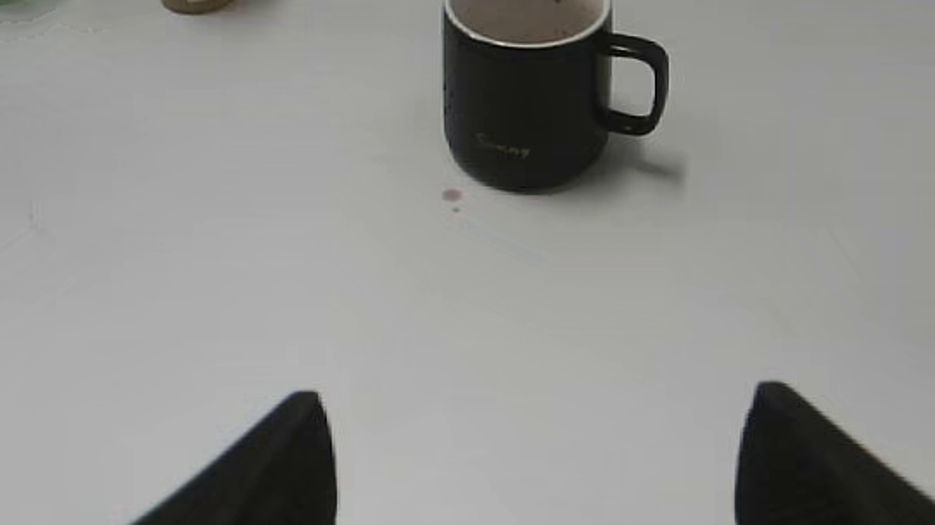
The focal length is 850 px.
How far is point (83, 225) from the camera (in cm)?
42.1
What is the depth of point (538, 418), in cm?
36.4
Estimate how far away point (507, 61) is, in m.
0.383
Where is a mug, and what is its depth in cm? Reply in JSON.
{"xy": [496, 68], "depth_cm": 38.6}
